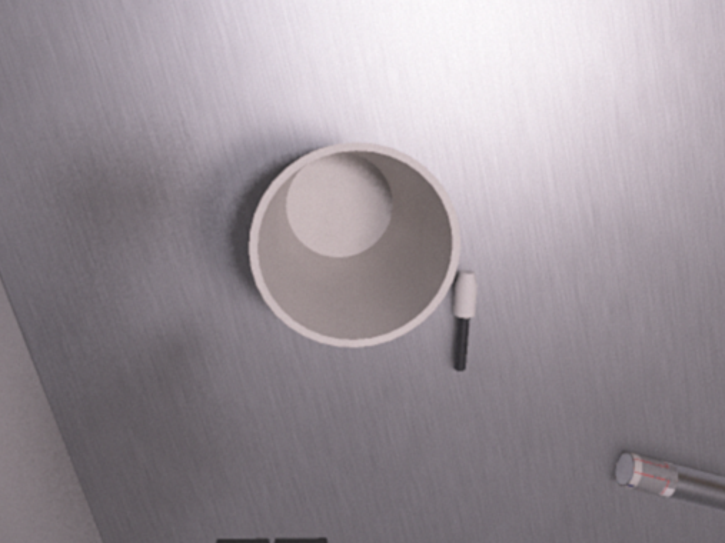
the spot at pixel <328, 486> z distance from camera:
434 millimetres
straight-line distance the cup at <355, 245> to the plug at <464, 315>:
64 millimetres
the spot at pixel <56, 435> depth estimate:
1365 millimetres
distance from camera to the plug at <464, 315>:
402 millimetres
range to the cup at <355, 245>:
393 millimetres
measured distance the battery at <679, 483> to the spot at pixel <39, 286>:
340 millimetres
